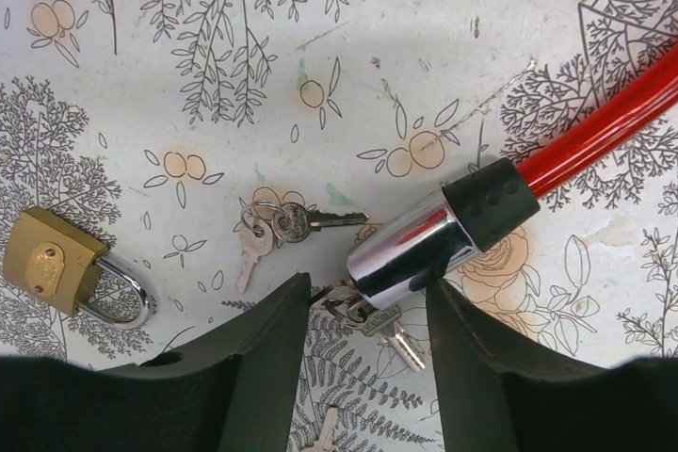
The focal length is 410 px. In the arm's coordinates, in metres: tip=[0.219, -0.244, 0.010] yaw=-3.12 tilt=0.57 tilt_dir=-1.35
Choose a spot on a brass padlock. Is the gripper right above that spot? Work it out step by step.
Brass padlock: pixel (54, 268)
Going straight down, the gripper lands at: (368, 281)
Gap right in the image: about -0.124 m
Gap up in the image: about 0.001 m
Image right, in the arm's axes = (cos(yaw), sin(yaw)) = (cos(-3.12), sin(-3.12)) = (-1.000, -0.022)
Image up, in the arm's axes = (-sin(yaw), cos(yaw)) = (0.022, -1.000)
Move = gap right * image right + gap up * image up = -0.124 * (-1.000, -0.022) + 0.001 * (0.022, -1.000) = (0.124, 0.002) m
Goal = tip + move = (0.219, -0.244) + (0.124, 0.002) = (0.343, -0.242) m
Length of the move = sqrt(0.124^2 + 0.002^2) = 0.124 m
Lined up (within 0.02 m)? 0.124 >= 0.02, so no
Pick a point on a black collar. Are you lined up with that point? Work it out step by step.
Black collar: pixel (492, 202)
Going straight down, the gripper lands at: (368, 281)
Gap right in the image: about 0.039 m
Gap up in the image: about 0.034 m
Image right, in the arm's axes = (cos(yaw), sin(yaw)) = (cos(-3.12), sin(-3.12)) = (-1.000, -0.022)
Image up, in the arm's axes = (-sin(yaw), cos(yaw)) = (0.022, -1.000)
Move = gap right * image right + gap up * image up = 0.039 * (-1.000, -0.022) + 0.034 * (0.022, -1.000) = (-0.038, -0.035) m
Goal = tip + move = (0.219, -0.244) + (-0.038, -0.035) = (0.181, -0.279) m
Length of the move = sqrt((-0.038)^2 + (-0.035)^2) = 0.052 m
Lined up (within 0.02 m)? 0.052 >= 0.02, so no
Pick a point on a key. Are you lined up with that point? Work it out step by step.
Key: pixel (393, 325)
Going straight down, the gripper lands at: (368, 281)
Gap right in the image: about 0.009 m
Gap up in the image: about -0.021 m
Image right, in the arm's axes = (cos(yaw), sin(yaw)) = (cos(-3.12), sin(-3.12)) = (-1.000, -0.022)
Image up, in the arm's axes = (-sin(yaw), cos(yaw)) = (0.022, -1.000)
Move = gap right * image right + gap up * image up = 0.009 * (-1.000, -0.022) + (-0.021) * (0.022, -1.000) = (-0.009, 0.021) m
Goal = tip + move = (0.219, -0.244) + (-0.009, 0.021) = (0.210, -0.223) m
Length of the move = sqrt((-0.009)^2 + 0.021^2) = 0.023 m
Lined up (within 0.02 m)? 0.023 >= 0.02, so no
